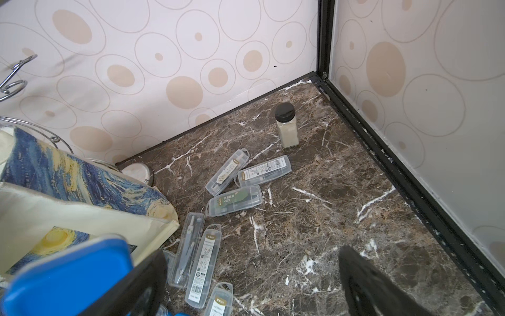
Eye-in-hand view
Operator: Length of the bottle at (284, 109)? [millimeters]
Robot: I make the bottle at (284, 109) about 106 mm.
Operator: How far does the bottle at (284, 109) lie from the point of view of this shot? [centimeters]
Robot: The depth is 37 cm.
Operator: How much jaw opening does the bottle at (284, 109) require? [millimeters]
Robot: 40 mm, roughly.
